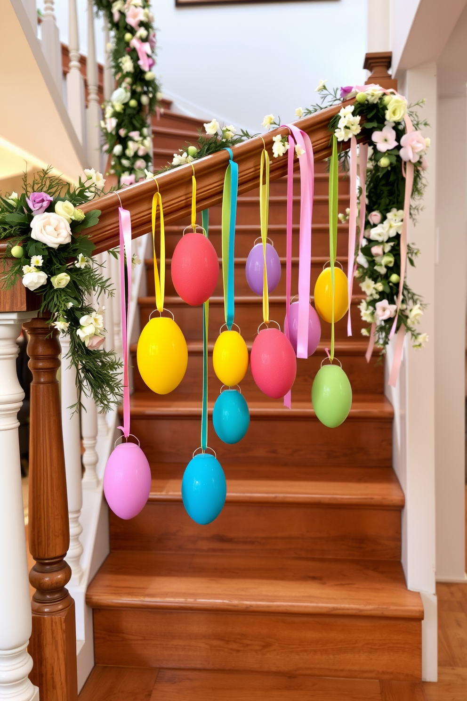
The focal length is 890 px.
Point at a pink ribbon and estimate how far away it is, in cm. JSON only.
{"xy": [124, 312], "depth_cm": 191.9}
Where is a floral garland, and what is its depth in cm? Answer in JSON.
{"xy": [382, 200], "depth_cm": 237.7}
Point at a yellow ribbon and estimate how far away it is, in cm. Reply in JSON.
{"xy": [264, 226], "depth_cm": 200.4}
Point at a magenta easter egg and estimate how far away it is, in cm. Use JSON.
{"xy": [126, 480], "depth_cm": 184.5}
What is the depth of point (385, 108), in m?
2.235
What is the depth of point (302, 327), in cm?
195.1
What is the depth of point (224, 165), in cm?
205.5
